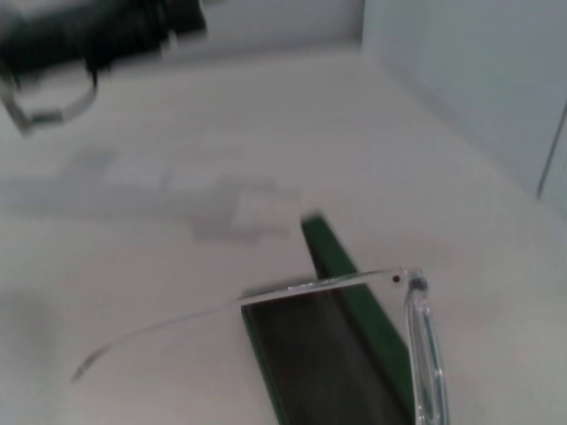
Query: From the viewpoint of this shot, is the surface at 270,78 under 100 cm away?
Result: yep
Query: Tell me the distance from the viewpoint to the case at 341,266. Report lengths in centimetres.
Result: 34.2 cm
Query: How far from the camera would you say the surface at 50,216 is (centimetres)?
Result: 49.4 cm
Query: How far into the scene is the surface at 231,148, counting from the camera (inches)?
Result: 23.4 in
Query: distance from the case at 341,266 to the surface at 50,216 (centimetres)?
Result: 29.5 cm
